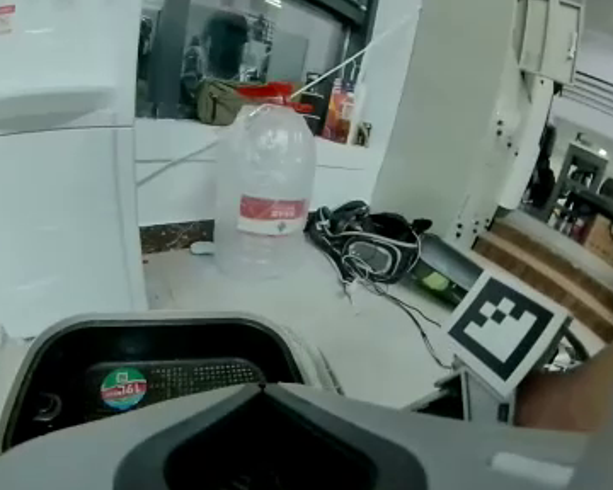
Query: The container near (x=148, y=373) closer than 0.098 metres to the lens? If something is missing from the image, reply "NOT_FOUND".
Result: no
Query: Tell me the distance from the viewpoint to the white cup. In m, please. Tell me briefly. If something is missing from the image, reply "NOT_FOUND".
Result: NOT_FOUND
